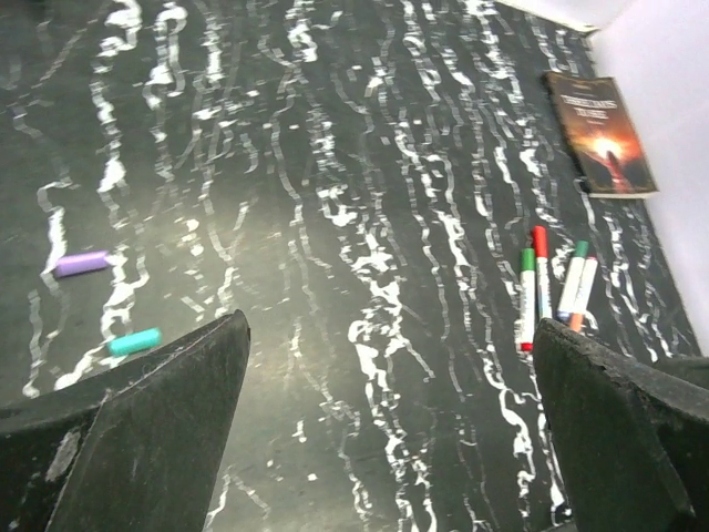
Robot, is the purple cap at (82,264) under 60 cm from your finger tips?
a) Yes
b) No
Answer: a
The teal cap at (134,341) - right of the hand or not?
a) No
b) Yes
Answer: a
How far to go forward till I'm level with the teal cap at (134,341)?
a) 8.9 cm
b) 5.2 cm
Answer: a
